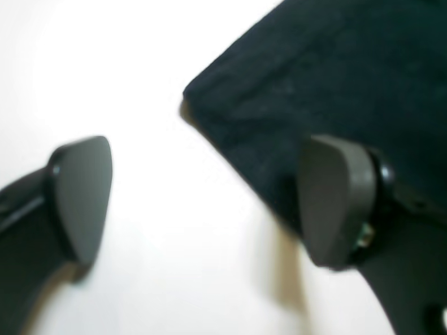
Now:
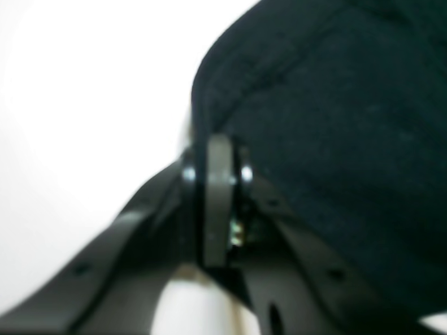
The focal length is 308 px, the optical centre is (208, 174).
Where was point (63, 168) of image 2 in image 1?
[136, 109]
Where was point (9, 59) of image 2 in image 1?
[91, 17]
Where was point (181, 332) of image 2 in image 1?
[234, 254]
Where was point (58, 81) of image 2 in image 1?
[131, 38]
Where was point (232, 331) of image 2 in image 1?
[278, 257]
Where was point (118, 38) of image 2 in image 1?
[180, 6]
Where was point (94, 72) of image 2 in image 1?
[160, 32]
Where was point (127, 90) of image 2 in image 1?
[188, 49]
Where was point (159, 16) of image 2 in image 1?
out of view
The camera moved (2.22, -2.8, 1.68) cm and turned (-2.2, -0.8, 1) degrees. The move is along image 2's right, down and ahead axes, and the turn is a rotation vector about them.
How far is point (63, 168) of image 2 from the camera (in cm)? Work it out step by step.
Match in image 1: (136, 109)
Lens distortion: small
With the camera's turn undone = (136, 109) rotated by (2.2, 0.8, -1) degrees = (139, 98)
Shift in x = 139 - 63 = 76 px
Pixels from centre = 139 - 208 = -69 px
Depth = (focal length * move right - pixels from centre * move ahead) / shift = (308 * 2.22 - (-69) * 1.68) / 76 = (683.76 - (-115.92)) / 76 = 799.68 / 76 = 10.5 cm
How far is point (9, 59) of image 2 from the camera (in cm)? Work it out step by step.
Match in image 1: (91, 17)
Lens distortion: small
With the camera's turn undone = (91, 17) rotated by (2.2, 0.8, -1) degrees = (91, 5)
Shift in x = 91 - 9 = 82 px
Pixels from centre = 91 - 208 = -117 px
Depth = (focal length * move right - pixels from centre * move ahead) / shift = (308 * 2.22 - (-117) * 1.68) / 82 = (683.76 - (-196.56)) / 82 = 880.32 / 82 = 10.7 cm
